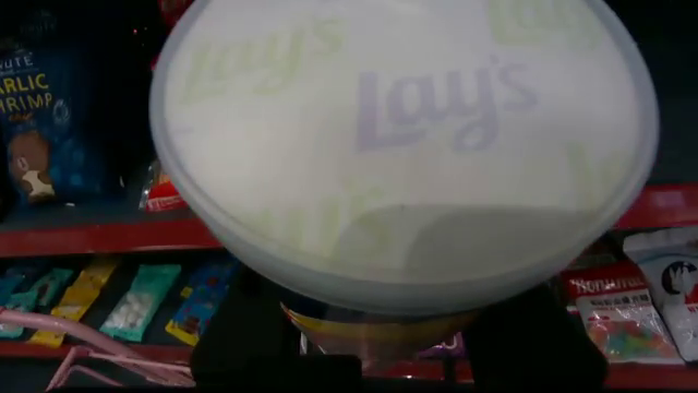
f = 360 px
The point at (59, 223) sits 0.522 m from the camera.
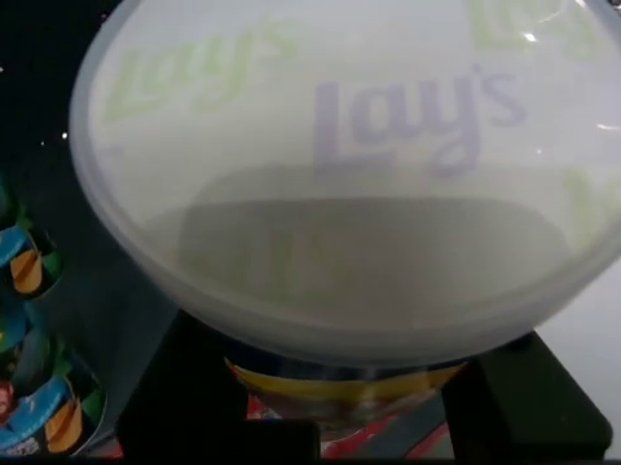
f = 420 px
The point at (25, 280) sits 0.304 m from the camera.
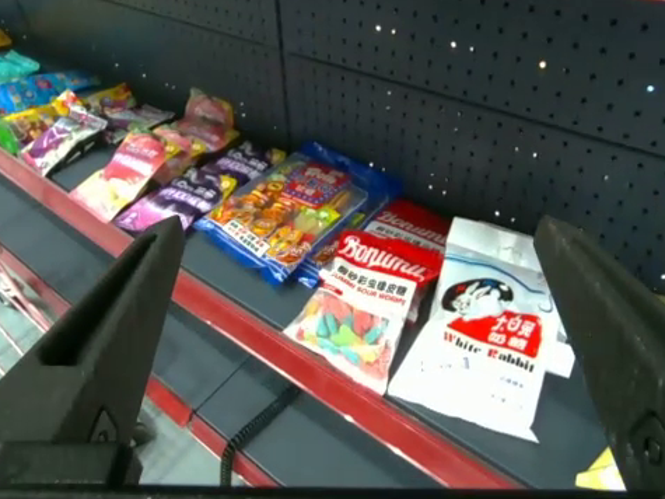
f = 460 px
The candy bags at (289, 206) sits 0.622 m from the camera.
